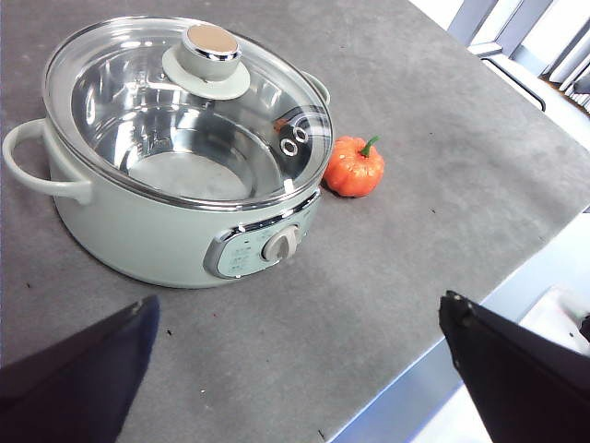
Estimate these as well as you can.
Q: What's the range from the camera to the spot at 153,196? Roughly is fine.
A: Approximately 29 cm.
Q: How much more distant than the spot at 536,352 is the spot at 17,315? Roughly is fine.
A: Approximately 25 cm.
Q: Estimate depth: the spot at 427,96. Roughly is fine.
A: Approximately 79 cm.
